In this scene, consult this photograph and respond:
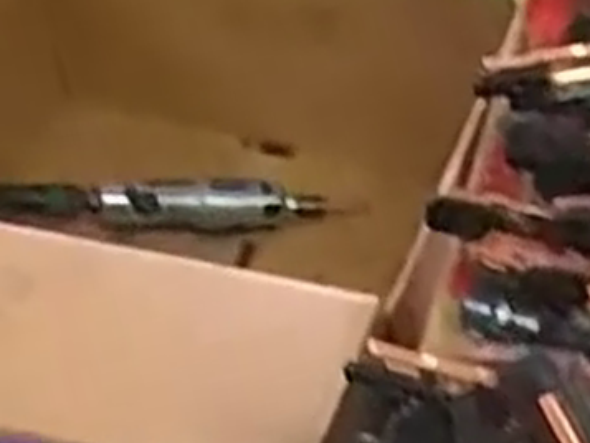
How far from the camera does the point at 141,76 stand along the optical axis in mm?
1173

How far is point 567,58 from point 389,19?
0.456m

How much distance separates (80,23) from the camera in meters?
1.142

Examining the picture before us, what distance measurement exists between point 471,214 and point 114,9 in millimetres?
557

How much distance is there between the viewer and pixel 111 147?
122.2 centimetres

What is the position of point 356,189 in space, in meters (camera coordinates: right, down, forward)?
(0.056, -0.029, 1.191)

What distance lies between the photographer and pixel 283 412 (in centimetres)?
67.9

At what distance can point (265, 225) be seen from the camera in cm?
112.4

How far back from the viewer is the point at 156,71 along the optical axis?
1.165 metres

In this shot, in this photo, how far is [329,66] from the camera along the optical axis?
1.124 m

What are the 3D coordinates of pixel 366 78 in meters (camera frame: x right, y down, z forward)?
(0.062, -0.122, 1.124)

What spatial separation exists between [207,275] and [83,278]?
72mm

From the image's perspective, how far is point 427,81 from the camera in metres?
1.109

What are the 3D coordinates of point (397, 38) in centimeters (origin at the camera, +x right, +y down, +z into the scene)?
(8.6, -15.1, 108.8)

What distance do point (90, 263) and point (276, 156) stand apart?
17.00 inches

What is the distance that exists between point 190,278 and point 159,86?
435 millimetres

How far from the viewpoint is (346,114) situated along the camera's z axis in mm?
1154
